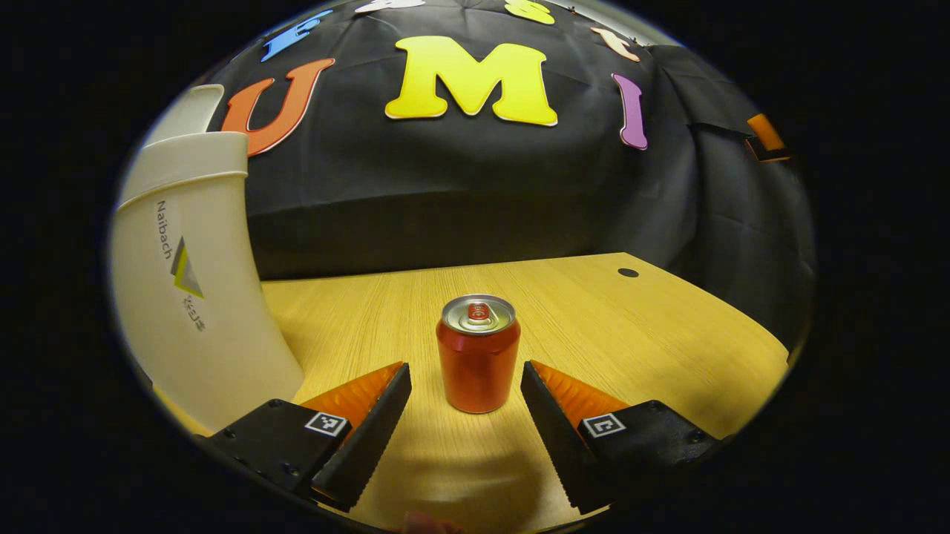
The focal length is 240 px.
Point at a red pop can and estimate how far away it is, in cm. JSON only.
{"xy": [479, 328], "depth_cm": 14.5}
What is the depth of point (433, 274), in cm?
48.0
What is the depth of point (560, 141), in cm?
40.2
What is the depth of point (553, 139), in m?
0.398
